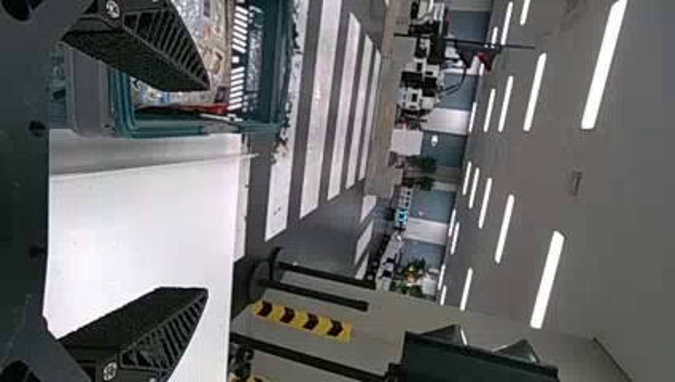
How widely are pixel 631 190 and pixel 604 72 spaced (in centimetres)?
144.8

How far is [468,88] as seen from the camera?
13.183 m

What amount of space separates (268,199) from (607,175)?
3010 mm

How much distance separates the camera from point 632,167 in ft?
8.981

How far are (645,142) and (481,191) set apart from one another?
6.688 m

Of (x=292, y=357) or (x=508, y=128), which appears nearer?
(x=292, y=357)

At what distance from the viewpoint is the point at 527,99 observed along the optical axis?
6255 millimetres

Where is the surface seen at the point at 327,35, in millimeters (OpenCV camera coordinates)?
(-101, -1469, 3287)

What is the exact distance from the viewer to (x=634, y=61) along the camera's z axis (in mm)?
2993

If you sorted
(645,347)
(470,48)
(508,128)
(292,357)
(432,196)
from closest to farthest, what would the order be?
(292,357) → (645,347) → (470,48) → (508,128) → (432,196)

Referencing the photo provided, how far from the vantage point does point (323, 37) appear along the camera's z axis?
3.203m

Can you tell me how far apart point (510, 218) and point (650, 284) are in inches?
150.73

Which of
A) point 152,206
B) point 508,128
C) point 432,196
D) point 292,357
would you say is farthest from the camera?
point 432,196

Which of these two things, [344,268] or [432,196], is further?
[432,196]

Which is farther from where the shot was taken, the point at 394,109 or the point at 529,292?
the point at 394,109

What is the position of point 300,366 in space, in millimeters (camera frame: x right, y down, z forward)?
(-289, 1367, 2642)

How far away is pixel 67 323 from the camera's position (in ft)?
1.359

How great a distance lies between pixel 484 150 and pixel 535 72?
4.004 metres

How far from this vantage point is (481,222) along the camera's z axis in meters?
8.416

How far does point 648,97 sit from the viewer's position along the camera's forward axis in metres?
2.699

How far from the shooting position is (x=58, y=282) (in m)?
0.394

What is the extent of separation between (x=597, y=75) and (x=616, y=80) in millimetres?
352

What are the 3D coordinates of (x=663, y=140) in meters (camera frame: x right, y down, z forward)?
(2.322, -0.347, 2.444)
